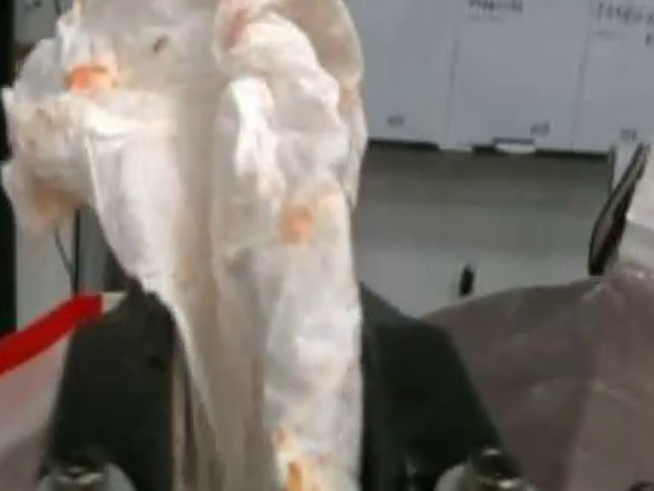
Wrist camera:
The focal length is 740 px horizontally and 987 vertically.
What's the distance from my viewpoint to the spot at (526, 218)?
Around 302cm.
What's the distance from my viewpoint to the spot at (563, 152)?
Around 286cm.
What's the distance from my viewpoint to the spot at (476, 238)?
Around 301cm.
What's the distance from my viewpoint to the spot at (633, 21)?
Around 283cm.
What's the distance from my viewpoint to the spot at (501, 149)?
Around 279cm.
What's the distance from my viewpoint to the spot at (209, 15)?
Around 13cm.
